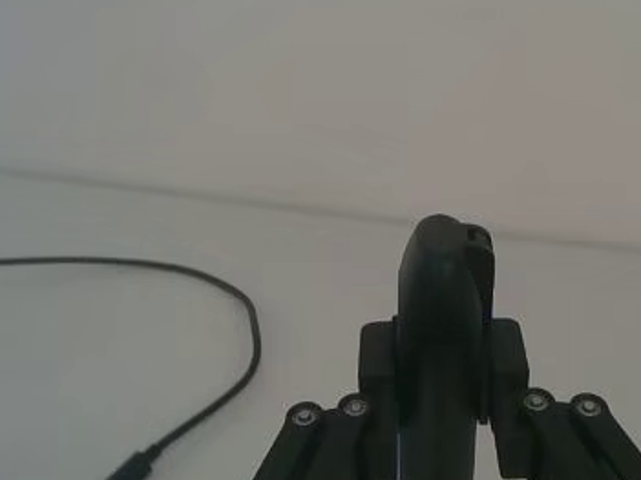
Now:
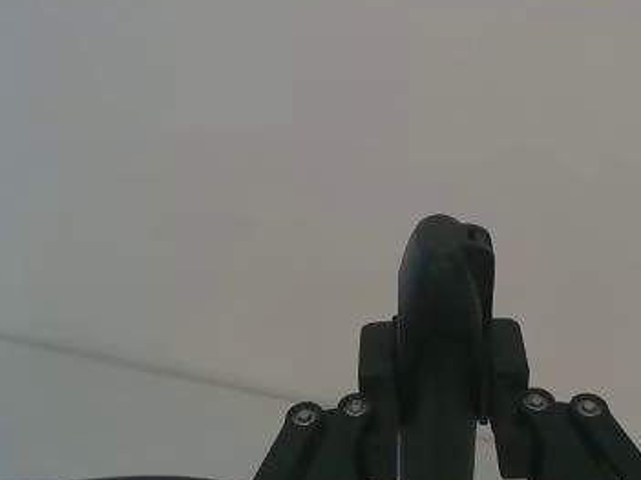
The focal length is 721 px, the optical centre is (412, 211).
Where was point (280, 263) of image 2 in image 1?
[197, 53]
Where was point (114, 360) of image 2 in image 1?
[27, 170]
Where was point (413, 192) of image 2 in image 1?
out of view
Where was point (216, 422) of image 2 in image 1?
[140, 213]
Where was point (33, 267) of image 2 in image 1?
out of view
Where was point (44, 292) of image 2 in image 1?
out of view
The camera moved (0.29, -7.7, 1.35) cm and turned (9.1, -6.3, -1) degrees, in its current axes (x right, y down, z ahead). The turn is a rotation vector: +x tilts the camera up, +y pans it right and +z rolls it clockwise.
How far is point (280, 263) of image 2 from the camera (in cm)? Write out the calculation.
Same point in image 1: (197, 53)
Lens distortion: small
With the camera's turn undone = (197, 53) rotated by (-9.1, 6.3, 1) degrees = (286, 170)
Shift in y = 170 − 263 = -93 px
Pixels from centre = 170 − 211 = -41 px
Depth = (focal length × move down − pixels from centre × move ahead) / shift = (721 × (-7.7) − (-41) × 1.35) / (-93) = (-5551.7 − (-55.35)) / (-93) = -5496.35 / (-93) = 59.1 cm
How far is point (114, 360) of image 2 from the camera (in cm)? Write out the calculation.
Same point in image 1: (27, 170)
Lens distortion: small
With the camera's turn undone = (27, 170) rotated by (-9.1, 6.3, 1) degrees = (123, 278)
Shift in y = 278 − 360 = -82 px
Pixels from centre = 278 − 211 = 67 px
Depth = (focal length × move down − pixels from centre × move ahead) / shift = (721 × (-7.7) − 67 × 1.35) / (-82) = (-5551.7 − 90.45) / (-82) = -5642.15 / (-82) = 68.8 cm
